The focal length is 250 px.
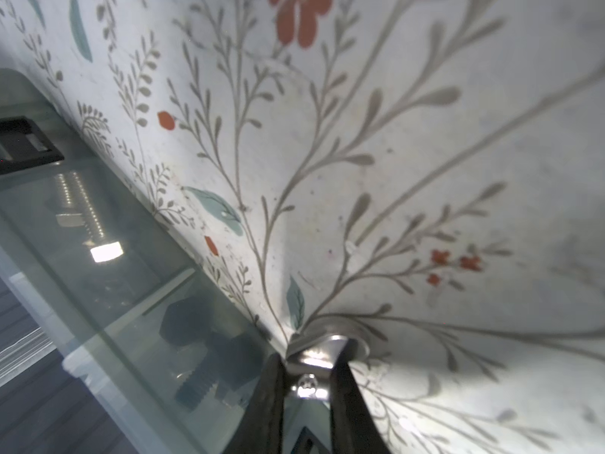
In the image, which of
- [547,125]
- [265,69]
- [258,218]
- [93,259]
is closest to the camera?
[547,125]

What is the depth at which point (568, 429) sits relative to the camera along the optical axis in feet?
0.187

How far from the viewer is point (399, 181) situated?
0.053 metres

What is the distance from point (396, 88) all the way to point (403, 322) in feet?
0.184

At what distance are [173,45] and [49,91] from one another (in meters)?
0.121

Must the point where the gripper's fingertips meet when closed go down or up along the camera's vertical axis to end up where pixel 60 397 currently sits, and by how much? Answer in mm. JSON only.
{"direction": "down", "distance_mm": 322}

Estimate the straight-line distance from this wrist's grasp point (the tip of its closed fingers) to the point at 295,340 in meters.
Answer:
0.011

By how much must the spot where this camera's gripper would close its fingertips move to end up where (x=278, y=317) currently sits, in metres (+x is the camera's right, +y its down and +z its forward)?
(-0.012, -0.012, 0.017)

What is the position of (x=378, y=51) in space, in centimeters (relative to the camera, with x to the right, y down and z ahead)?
(1.3, -2.9, 4.4)

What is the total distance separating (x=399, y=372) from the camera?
8.2cm

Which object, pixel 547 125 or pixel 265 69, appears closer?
pixel 547 125

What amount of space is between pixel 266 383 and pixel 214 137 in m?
0.072

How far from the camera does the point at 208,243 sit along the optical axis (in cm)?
11.7

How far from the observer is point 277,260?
0.302 ft

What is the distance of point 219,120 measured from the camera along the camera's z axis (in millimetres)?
75

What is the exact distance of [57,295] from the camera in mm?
95

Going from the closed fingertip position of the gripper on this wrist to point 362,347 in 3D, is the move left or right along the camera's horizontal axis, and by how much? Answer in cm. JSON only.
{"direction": "right", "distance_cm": 1.8}

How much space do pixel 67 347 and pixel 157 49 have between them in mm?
100

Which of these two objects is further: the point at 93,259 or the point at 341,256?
the point at 93,259

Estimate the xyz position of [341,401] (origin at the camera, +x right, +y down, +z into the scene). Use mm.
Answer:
(11, 46, 73)

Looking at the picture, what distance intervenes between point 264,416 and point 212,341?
5.3cm

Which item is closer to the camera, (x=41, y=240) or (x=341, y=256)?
(x=341, y=256)

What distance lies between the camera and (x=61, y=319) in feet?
0.307

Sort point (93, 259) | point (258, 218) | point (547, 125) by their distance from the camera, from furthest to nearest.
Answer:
point (93, 259)
point (258, 218)
point (547, 125)

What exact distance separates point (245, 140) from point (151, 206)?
0.088m

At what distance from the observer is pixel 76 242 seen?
10.7 centimetres

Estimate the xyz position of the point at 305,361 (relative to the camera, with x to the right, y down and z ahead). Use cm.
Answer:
(0.1, 4.2, 8.7)
